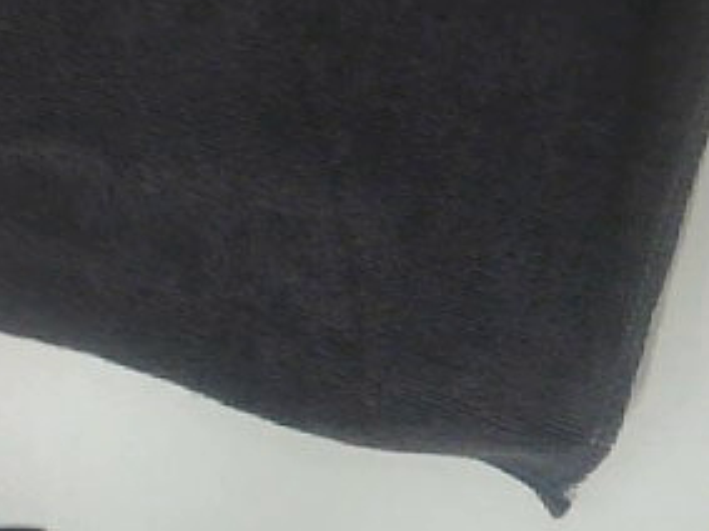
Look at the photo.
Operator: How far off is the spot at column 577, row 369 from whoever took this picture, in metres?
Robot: 0.286 metres
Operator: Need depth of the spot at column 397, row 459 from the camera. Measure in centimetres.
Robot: 30.1 centimetres
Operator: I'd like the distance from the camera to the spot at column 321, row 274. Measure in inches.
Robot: 11.3 inches
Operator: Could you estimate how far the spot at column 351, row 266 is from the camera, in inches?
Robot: 11.3 inches
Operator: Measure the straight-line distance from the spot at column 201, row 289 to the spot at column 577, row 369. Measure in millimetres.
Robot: 89 millimetres
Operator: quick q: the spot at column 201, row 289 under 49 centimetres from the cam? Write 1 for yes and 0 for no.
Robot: 1
